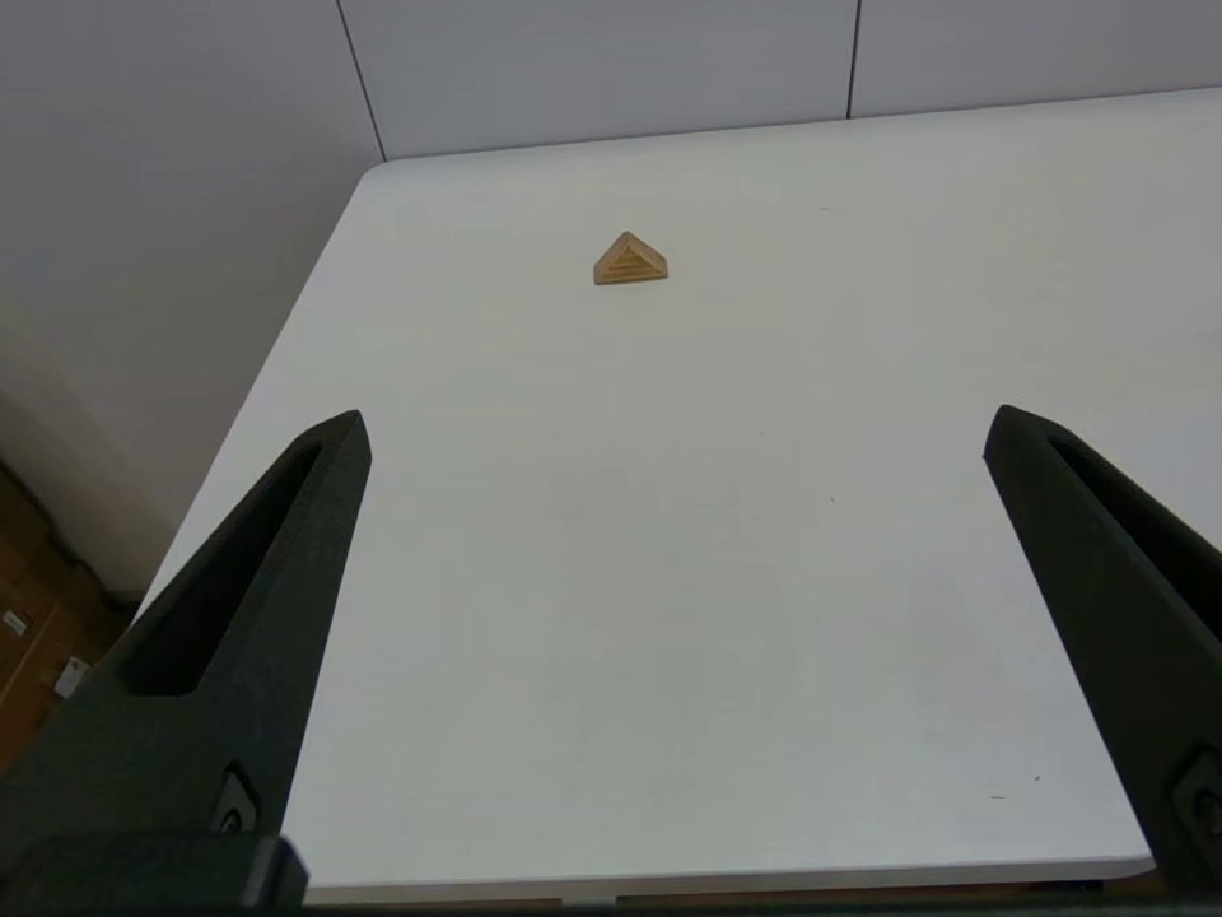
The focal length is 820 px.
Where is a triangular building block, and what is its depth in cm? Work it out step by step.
Location: (630, 260)
Edge pixels: (599, 260), (661, 253)
Span in pixels = √((661 − 599)² + (260 − 253)²) = 62 px
Real span ≈ 4.0 cm
Distance = focal length × real span ÷ span in pixels = 820 × 4.0 ÷ 62 = 52.9 cm
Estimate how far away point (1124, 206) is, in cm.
54.9
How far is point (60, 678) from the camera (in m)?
1.169
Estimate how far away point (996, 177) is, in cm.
59.4
